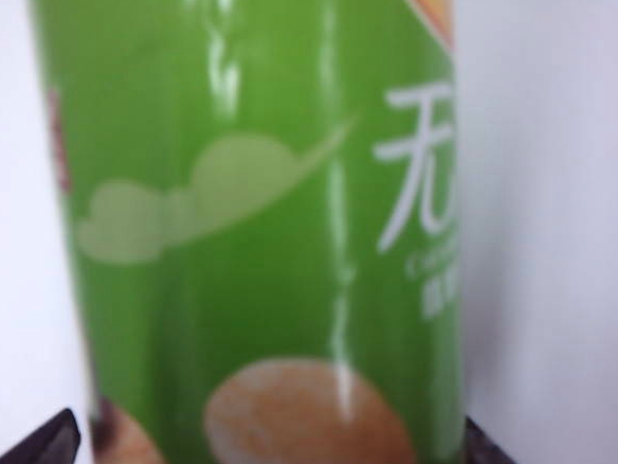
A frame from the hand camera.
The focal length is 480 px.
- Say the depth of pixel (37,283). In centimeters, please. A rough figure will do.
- Around 17 centimeters.
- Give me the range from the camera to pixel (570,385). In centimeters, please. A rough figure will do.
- Maybe 13 centimeters.
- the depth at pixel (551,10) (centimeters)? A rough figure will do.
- 12 centimeters or so.
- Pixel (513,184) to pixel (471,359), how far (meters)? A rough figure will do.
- roughly 0.05 meters
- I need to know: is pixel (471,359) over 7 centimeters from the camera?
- yes
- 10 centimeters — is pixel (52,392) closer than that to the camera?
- no
